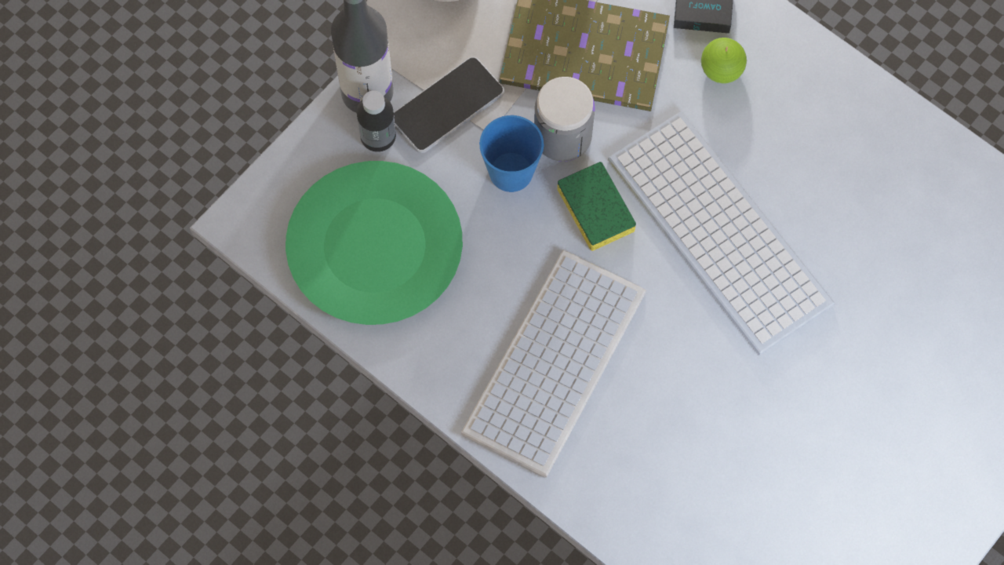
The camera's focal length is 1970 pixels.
How far away does the bottle at x=376, y=122 sit from the point where this was shot?
(a) 9 feet
(b) 56 feet
(c) 30 feet
(d) 17 feet
Answer: a
What distance separates the phone at x=447, y=104 from the camera?
(a) 20 feet
(b) 42 feet
(c) 90 feet
(d) 9 feet
Answer: d
Please compute the straight-line distance between pixel x=211, y=297 and pixel x=129, y=186.
Answer: 1 foot
depth check: the keyboard at x=554, y=363 vs pixel x=211, y=297, which is farther
(a) pixel x=211, y=297
(b) the keyboard at x=554, y=363
Answer: a
